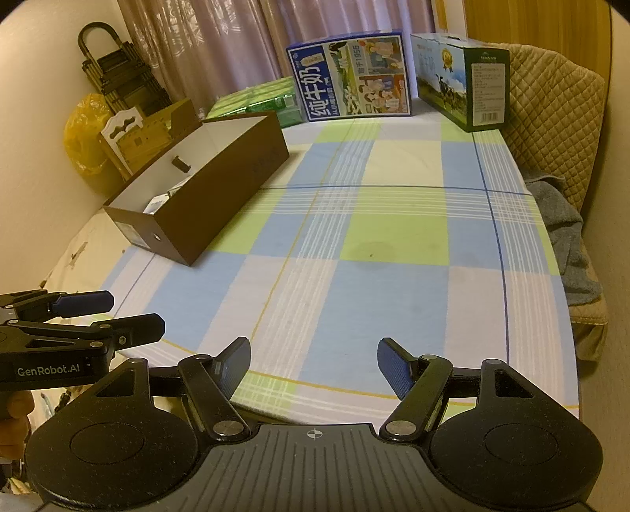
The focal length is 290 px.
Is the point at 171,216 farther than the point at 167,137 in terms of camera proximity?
No

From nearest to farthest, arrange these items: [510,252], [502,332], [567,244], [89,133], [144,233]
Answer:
[502,332] < [510,252] < [144,233] < [567,244] < [89,133]

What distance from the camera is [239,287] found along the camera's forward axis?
0.407m

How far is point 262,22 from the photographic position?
118.6 centimetres

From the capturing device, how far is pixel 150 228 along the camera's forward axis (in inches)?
16.38

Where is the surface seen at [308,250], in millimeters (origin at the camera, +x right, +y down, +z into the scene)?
(-12, -28, 423)

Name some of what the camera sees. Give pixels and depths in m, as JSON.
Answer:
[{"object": "grey cloth", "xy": [567, 244], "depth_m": 0.572}]

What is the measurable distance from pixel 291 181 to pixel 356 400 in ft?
1.396

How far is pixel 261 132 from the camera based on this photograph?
0.523 meters

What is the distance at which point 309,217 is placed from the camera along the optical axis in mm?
472

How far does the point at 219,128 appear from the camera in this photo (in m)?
0.641

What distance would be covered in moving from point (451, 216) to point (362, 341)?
0.239 meters

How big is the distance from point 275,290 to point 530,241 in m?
0.372

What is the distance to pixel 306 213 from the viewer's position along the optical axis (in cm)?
48.0

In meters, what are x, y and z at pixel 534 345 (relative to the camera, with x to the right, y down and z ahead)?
(0.240, 0.084, 0.250)

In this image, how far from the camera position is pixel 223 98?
2.654ft

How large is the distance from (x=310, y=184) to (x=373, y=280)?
257 mm

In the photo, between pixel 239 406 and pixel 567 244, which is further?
pixel 567 244
